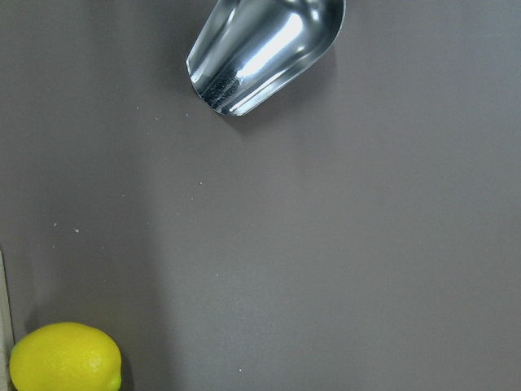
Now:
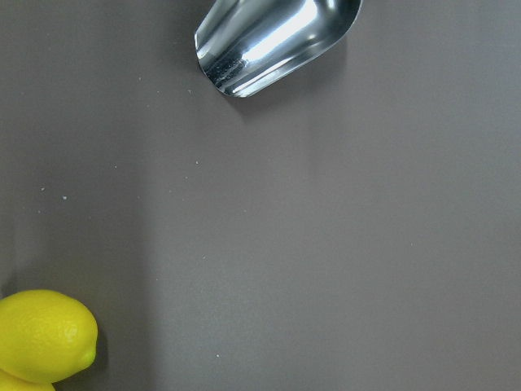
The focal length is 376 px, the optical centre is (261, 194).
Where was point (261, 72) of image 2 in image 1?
[256, 89]
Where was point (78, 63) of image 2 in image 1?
[77, 99]
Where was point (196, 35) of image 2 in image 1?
[188, 61]
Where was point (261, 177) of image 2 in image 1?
[265, 190]
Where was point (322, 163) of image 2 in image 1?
[324, 170]
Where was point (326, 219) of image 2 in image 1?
[333, 225]
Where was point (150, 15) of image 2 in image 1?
[141, 46]
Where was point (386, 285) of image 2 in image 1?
[399, 284]
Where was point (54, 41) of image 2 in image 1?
[52, 81]
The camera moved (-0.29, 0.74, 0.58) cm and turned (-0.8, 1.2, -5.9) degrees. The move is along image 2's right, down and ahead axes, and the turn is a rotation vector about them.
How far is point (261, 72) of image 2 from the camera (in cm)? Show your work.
Match in image 1: (256, 89)
Lens distortion: small
With the camera's turn undone = (256, 89) rotated by (0.8, -1.2, 5.9) degrees = (259, 83)
Shift in y = 83 - 72 = 11 px
Pixels from centre = 83 - 194 = -111 px
Depth = (focal length * move down - pixels from centre * move ahead) / shift = (376 * 0.74 - (-111) * 0.58) / 11 = (278.24 - (-64.38)) / 11 = 342.62 / 11 = 31.1 cm
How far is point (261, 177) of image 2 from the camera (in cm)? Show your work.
Match in image 1: (265, 190)
Lens distortion: small
With the camera's turn undone = (265, 190) rotated by (0.8, -1.2, 5.9) degrees = (258, 185)
Shift in y = 185 - 177 = 8 px, too small to triangulate
Depth by eye ≈ 34.2 cm
